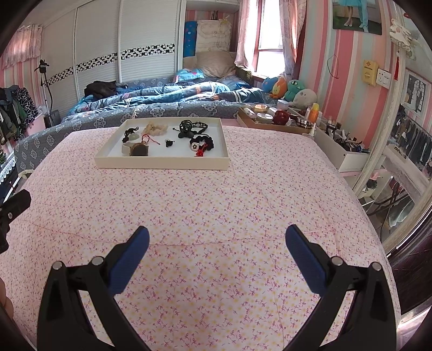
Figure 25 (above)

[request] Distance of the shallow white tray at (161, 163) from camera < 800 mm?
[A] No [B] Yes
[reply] B
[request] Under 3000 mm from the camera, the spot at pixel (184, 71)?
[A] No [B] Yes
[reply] B
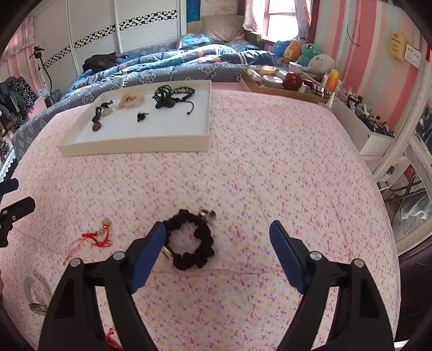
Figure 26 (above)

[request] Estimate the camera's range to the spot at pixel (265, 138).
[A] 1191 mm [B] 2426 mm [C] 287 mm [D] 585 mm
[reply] C
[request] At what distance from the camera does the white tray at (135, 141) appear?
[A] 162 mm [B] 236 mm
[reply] B
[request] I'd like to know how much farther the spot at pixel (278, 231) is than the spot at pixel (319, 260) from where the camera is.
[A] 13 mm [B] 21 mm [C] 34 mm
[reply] C
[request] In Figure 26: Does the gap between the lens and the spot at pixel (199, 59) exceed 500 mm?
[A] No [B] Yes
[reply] B
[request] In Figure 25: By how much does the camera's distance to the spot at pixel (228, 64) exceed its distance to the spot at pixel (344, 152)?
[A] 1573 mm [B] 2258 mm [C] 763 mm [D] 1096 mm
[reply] A
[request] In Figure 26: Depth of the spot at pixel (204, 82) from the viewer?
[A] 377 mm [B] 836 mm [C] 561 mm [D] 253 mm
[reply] A
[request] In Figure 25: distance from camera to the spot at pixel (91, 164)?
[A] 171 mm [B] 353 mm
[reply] B
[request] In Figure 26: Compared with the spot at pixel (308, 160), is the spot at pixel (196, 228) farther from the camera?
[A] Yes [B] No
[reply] B
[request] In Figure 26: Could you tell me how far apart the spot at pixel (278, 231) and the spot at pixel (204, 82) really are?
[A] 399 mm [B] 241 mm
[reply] A
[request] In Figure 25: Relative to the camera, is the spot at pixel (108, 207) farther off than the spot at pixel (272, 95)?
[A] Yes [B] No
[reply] B
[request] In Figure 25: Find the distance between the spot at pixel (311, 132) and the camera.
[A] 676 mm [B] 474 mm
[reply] A
